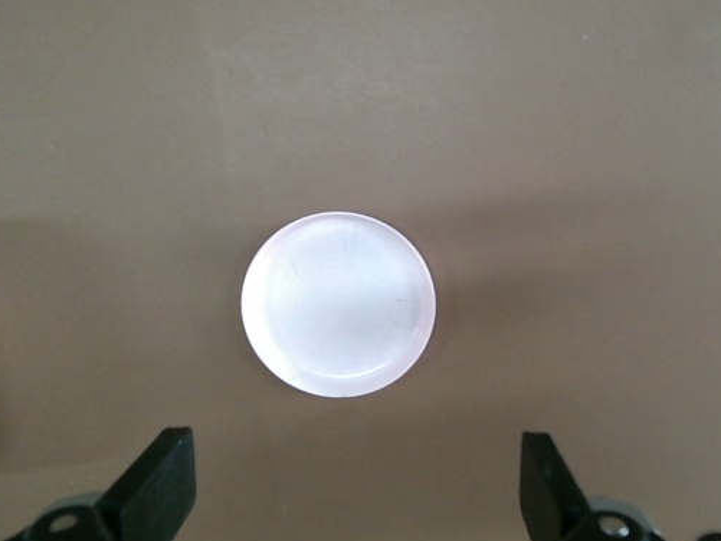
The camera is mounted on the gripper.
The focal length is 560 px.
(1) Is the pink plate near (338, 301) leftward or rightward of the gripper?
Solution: left
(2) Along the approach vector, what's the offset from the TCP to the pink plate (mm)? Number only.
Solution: 384
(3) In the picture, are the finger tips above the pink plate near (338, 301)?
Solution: no
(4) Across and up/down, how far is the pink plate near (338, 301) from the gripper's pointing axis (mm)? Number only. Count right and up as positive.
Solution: (-45, -43)
